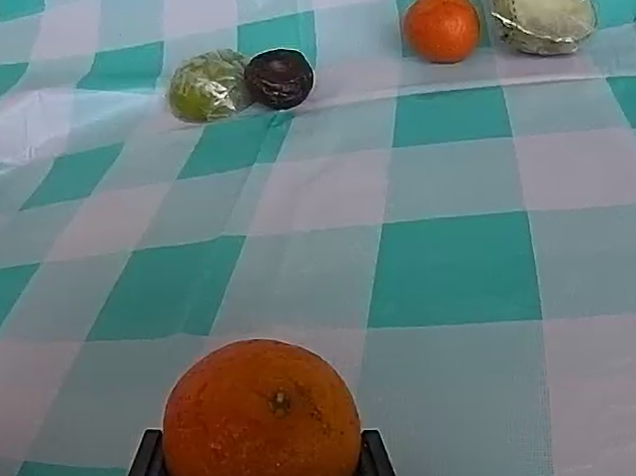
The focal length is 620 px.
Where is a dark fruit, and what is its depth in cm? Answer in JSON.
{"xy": [276, 76], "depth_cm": 33.2}
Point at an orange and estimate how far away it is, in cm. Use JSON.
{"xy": [259, 422], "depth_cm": 10.3}
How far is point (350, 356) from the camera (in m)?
0.192
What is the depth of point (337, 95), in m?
0.335
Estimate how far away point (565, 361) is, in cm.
16.3
